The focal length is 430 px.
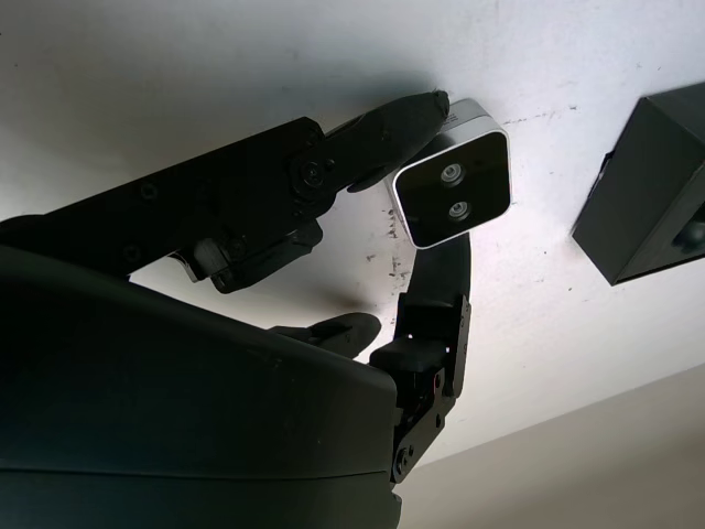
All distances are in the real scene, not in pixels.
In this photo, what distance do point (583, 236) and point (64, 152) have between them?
0.765ft

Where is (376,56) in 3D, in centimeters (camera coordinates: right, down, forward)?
(0.4, -6.3, 13.0)

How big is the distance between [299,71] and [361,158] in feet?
0.156

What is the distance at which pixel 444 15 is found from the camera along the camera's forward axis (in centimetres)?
12.7

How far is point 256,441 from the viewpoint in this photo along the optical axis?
0.217 ft

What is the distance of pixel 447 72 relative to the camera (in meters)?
0.142

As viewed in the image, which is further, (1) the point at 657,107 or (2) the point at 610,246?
(2) the point at 610,246

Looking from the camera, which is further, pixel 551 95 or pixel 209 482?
pixel 551 95

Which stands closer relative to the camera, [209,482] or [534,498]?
[209,482]

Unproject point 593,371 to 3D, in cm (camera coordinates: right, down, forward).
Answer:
(28.7, 13.2, 53.3)

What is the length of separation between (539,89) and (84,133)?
0.152m

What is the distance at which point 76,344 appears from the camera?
49 mm

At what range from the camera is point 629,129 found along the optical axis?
0.185m

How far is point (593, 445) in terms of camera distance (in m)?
0.700

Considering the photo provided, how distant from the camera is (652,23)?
15.0cm

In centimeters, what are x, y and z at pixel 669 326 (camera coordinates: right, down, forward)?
(33.9, 6.8, 47.3)

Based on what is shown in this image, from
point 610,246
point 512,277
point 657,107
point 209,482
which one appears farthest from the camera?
point 512,277

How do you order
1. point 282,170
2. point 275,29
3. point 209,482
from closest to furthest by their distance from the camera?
point 209,482, point 282,170, point 275,29

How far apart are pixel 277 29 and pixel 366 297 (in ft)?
0.482

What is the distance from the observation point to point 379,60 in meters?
0.132

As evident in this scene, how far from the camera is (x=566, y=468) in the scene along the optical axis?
677mm

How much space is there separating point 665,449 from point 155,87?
872 mm

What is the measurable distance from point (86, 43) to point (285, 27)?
0.162 ft
